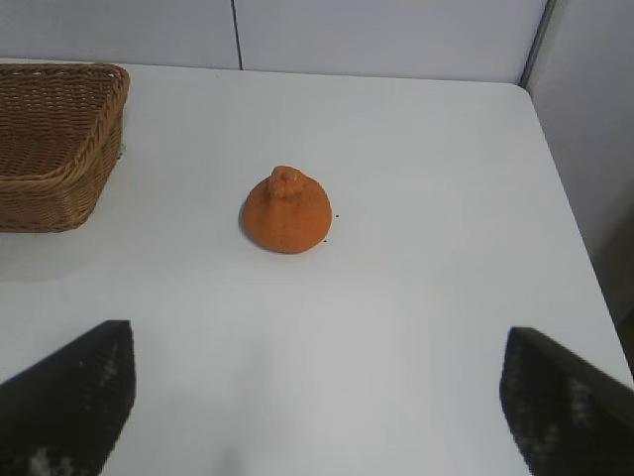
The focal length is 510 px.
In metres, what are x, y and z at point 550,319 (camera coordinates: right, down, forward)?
(0.191, 0.077, 0.425)

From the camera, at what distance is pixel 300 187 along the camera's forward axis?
1.473 ft

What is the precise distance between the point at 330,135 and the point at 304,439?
0.362 meters

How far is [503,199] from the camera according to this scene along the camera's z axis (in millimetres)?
531

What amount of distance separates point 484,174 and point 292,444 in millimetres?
359

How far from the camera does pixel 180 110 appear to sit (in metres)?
0.631

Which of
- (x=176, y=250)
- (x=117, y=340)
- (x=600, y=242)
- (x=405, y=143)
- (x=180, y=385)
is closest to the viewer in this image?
(x=117, y=340)

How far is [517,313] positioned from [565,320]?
0.038 meters

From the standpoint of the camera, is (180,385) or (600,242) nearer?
(180,385)

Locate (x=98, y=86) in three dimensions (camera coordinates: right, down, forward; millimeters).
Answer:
(-234, -148, 541)

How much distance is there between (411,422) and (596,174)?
21.83 inches

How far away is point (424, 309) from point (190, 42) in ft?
1.576

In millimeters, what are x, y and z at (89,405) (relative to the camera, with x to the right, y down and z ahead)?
(-45, 35, 100)

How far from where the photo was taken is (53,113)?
21.86 inches

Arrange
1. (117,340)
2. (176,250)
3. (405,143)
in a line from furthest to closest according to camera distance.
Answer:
(405,143) > (176,250) > (117,340)

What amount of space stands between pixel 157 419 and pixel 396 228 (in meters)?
0.270

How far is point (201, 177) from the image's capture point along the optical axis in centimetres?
54.3

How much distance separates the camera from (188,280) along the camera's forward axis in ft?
1.459

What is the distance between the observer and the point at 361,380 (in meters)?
0.381

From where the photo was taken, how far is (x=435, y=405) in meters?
0.369

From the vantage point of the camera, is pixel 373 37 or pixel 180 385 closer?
pixel 180 385

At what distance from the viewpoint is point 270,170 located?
1.822 ft

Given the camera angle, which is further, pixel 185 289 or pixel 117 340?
pixel 185 289
